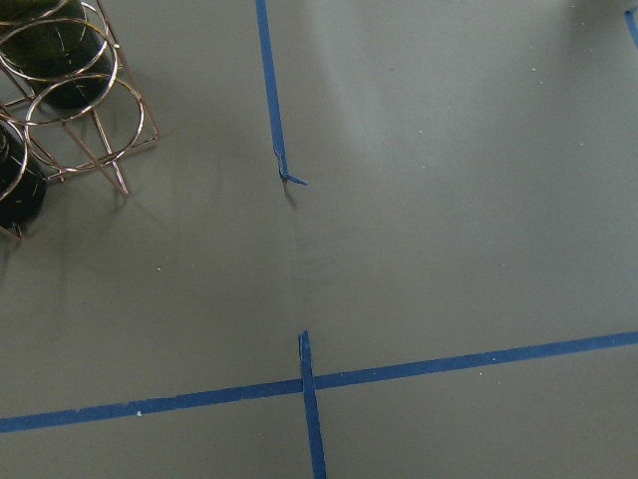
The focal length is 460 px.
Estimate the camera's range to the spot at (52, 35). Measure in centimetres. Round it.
Approximately 35 centimetres
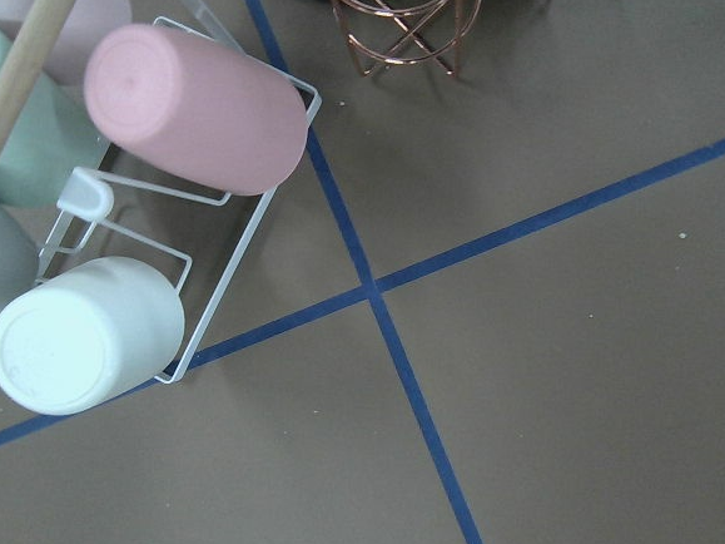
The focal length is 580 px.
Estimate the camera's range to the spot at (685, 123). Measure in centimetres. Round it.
Approximately 38 centimetres
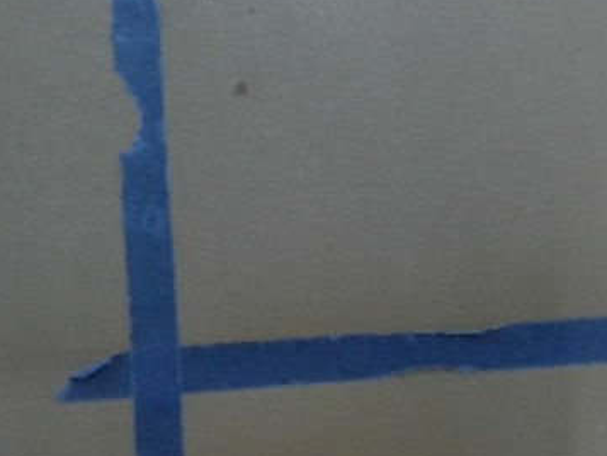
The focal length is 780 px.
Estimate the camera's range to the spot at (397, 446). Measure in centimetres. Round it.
Approximately 17 centimetres
